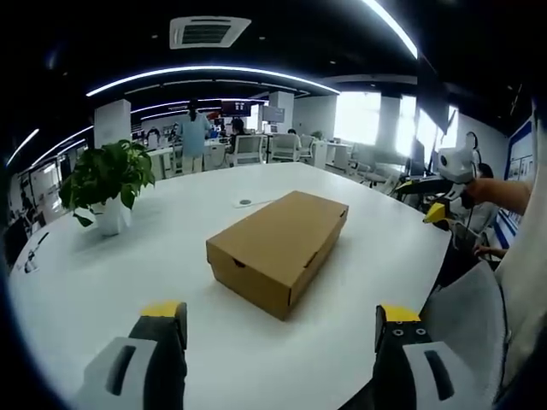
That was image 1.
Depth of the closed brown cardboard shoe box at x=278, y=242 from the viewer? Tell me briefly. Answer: It's 11.1 in away.
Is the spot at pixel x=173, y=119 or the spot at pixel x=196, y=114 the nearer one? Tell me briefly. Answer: Pretty sure it's the spot at pixel x=196, y=114.
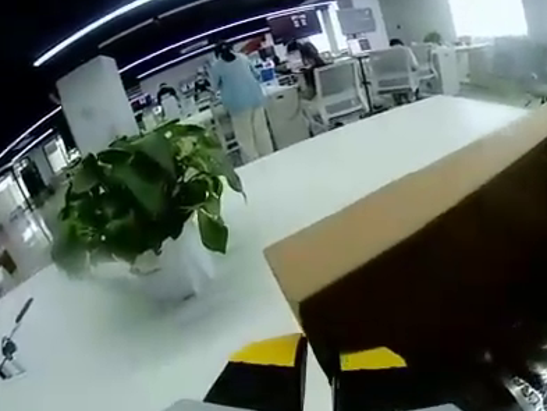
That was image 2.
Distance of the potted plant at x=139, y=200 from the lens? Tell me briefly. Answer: I'd say 13.5 in.
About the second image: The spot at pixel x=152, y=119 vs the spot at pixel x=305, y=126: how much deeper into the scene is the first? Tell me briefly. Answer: Estimated 75.4 in.
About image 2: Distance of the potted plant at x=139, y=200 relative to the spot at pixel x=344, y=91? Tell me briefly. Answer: I get 101.3 in.
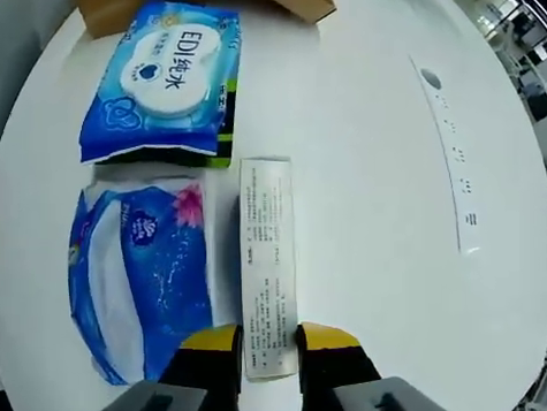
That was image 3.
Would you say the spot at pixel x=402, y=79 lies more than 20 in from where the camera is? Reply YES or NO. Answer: NO
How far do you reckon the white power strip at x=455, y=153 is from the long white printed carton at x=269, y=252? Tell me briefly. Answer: It's about 11.1 in.
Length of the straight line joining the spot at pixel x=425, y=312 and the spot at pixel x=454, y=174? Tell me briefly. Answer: Looks like 6.5 in.
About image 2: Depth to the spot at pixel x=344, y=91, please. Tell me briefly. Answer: 100.1 in, roughly.
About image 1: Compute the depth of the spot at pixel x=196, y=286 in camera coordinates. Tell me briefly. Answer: It's roughly 11.6 in from the lens.
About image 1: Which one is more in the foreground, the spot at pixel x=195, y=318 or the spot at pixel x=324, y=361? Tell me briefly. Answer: The spot at pixel x=324, y=361 is closer.
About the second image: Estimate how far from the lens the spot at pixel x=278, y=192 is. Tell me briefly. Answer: Depth: 29.6 in.
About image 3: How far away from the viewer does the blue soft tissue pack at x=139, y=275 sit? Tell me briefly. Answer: Roughly 4.2 in from the viewpoint.
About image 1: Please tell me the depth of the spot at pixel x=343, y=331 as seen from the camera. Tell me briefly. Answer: The camera is 9.2 in from the spot at pixel x=343, y=331.
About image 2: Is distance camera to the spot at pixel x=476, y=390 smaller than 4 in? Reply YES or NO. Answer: NO
